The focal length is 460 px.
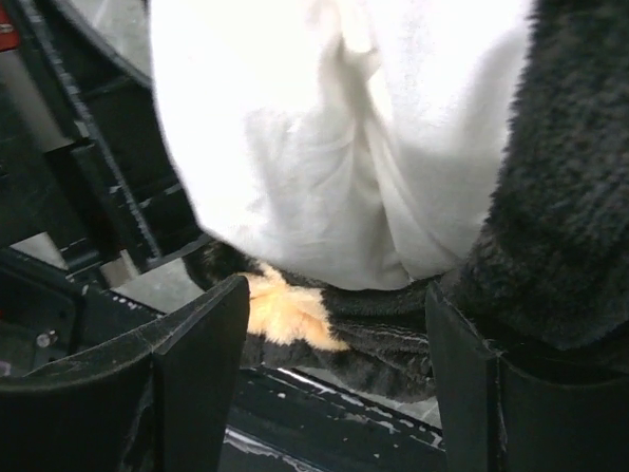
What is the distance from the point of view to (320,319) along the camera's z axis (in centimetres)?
18.0

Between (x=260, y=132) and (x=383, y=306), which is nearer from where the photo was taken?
(x=260, y=132)

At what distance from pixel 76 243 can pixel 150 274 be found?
0.197 meters

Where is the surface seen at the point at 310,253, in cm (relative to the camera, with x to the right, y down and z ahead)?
(-0.1, 0.5, 13.1)

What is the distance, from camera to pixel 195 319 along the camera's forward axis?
105 millimetres

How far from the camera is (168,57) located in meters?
0.117

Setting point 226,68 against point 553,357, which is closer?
point 553,357

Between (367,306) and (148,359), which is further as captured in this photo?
(367,306)

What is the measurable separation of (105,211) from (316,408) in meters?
0.220

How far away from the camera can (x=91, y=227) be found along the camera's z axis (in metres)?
0.154

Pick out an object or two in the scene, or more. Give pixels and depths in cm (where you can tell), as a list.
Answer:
- white pillow (324, 136): 11.4 cm
- pillowcase (450, 148)

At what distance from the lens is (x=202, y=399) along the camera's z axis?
0.350 feet

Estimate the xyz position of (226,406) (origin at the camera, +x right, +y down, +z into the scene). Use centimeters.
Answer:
(-2.3, 4.6, 12.7)

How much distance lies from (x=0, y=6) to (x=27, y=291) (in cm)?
28.3

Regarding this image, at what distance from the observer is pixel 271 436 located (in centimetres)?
33.2

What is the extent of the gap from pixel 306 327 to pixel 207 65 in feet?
0.357

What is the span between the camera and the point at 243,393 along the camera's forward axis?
13.17 inches

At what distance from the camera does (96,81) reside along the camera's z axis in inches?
5.93
